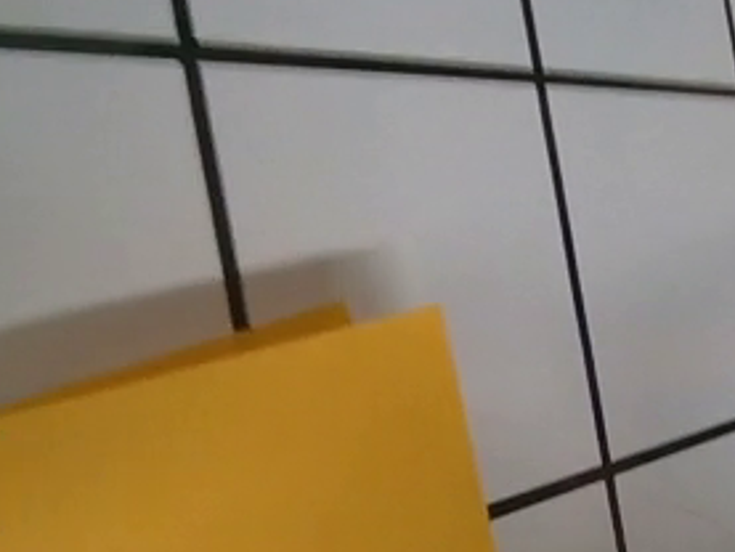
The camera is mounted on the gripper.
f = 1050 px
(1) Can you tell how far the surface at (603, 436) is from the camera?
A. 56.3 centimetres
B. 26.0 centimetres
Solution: B
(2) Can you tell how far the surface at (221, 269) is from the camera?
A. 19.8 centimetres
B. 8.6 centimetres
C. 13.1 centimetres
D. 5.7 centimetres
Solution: A
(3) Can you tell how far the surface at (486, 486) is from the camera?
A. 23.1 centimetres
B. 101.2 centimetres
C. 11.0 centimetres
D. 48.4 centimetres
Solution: A
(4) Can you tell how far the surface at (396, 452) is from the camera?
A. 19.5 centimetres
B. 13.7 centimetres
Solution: A
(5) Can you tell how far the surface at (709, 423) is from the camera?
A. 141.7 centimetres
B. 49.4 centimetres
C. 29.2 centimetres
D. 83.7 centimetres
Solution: C
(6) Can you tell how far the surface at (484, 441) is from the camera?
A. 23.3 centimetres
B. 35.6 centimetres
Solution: A
